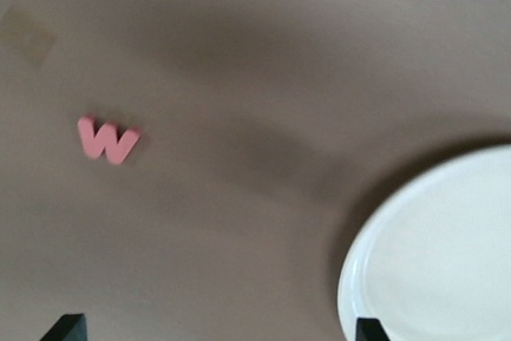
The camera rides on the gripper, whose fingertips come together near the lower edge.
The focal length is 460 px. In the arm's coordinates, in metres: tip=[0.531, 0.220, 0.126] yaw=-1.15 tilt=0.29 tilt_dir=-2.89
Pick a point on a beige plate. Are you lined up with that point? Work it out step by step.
Beige plate: pixel (500, 271)
Going straight down, the gripper lands at: (245, 176)
Error right in the image ≈ 0.166 m
Error up in the image ≈ -0.064 m
Image right, in the arm's axes = (cos(yaw), sin(yaw)) = (cos(-1.15), sin(-1.15)) = (0.408, -0.913)
Image up, in the arm's axes = (-sin(yaw), cos(yaw)) = (0.913, 0.408)
Move = error right · image right + error up · image up = 0.166 · (0.408, -0.913) + (-0.064) · (0.913, 0.408) = (0.009, -0.178) m
Goal = tip + move = (0.531, 0.220) + (0.009, -0.178) = (0.540, 0.042) m
Distance to move = √(0.009² + (-0.178)²) = 0.178 m
Lined up (within 0.02 m)? 0.178 ≥ 0.02, so no
